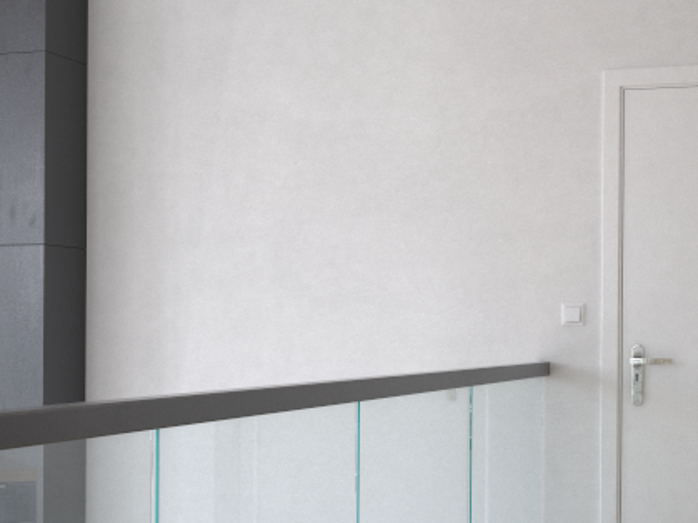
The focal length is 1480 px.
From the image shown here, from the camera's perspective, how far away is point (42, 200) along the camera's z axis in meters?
5.63

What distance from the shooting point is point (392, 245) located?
5.49 m

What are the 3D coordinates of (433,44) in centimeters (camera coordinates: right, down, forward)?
(31, -80, 547)

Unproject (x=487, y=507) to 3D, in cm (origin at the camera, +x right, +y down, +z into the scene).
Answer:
(42, 75, 450)

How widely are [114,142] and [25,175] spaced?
41 cm

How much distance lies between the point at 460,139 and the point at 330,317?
2.70 feet

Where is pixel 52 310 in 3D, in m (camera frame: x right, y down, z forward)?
(-1.14, 0.19, 5.67)

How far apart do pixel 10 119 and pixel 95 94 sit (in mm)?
394

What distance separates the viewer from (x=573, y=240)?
17.3 feet

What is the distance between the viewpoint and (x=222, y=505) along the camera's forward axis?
267 centimetres

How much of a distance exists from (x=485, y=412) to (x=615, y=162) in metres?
1.21

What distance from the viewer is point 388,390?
11.5 ft

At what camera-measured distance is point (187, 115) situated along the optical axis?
580cm

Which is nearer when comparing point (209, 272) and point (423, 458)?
point (423, 458)

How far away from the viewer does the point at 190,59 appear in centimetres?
580

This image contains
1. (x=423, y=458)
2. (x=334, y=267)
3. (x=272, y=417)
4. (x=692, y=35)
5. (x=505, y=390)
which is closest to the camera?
(x=272, y=417)

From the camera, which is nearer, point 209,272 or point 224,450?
point 224,450

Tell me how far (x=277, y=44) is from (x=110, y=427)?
3612 mm

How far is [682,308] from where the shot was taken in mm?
5122

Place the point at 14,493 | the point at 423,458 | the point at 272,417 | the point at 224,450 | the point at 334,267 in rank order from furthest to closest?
the point at 334,267 > the point at 423,458 > the point at 272,417 > the point at 224,450 > the point at 14,493

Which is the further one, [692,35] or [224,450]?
[692,35]

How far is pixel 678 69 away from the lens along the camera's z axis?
16.9 feet

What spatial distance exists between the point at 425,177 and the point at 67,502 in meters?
3.44
